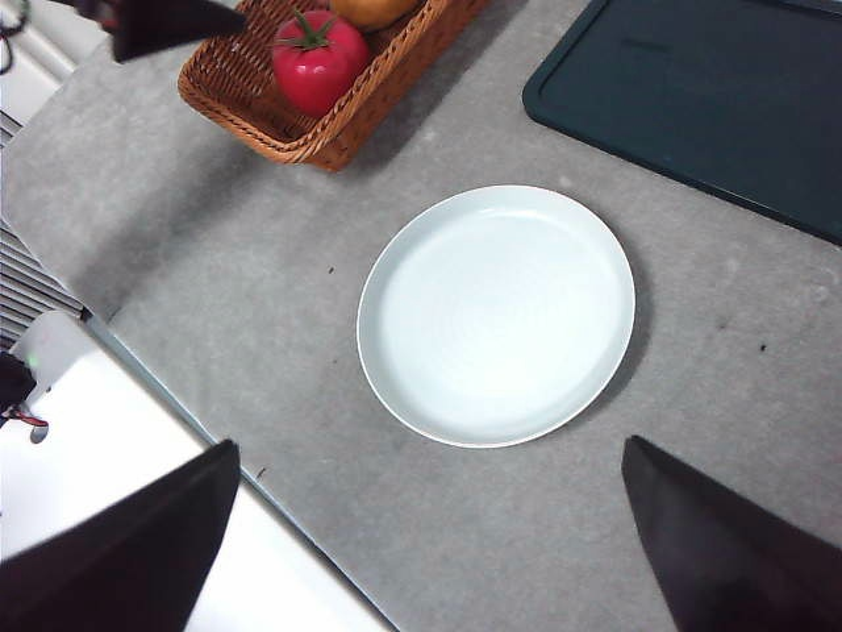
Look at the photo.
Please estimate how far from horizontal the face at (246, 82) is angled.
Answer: 64 degrees
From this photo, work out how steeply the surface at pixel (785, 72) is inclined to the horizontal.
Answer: 0 degrees
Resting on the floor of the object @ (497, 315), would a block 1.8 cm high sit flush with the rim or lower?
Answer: no
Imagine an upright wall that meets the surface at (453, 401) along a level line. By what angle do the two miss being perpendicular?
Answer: 3 degrees
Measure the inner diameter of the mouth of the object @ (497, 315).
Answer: 17.4 cm
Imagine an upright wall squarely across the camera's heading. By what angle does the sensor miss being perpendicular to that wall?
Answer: 30 degrees
